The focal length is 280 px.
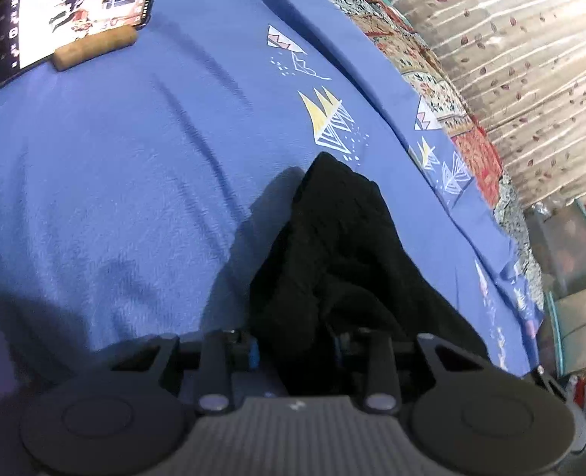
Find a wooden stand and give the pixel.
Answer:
(96,47)

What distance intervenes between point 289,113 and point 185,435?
0.261m

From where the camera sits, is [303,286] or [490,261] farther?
[490,261]

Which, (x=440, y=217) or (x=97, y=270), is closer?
(x=97, y=270)

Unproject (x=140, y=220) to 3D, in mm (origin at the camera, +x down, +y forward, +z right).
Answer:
(-9, 120, -72)

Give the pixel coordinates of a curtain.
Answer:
[518,78]

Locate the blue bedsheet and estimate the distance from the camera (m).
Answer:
(137, 180), 0.127 m

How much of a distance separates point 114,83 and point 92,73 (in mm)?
24

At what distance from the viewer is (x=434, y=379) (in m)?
0.063

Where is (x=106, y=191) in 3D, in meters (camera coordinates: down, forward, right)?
(-0.024, 0.114, -0.089)

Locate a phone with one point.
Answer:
(62, 24)

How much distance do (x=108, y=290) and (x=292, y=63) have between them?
13.41 inches

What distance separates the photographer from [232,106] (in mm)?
201

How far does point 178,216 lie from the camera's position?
0.135 m

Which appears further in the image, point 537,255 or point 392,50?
point 537,255

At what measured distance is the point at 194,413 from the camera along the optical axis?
0.179 feet

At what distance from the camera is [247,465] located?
39mm

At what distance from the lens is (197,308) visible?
12.4 centimetres

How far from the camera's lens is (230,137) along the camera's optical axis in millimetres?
185

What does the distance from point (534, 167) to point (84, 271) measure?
166.4 centimetres

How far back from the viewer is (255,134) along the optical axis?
0.672 ft

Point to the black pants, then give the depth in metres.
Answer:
[339, 256], 0.172 metres
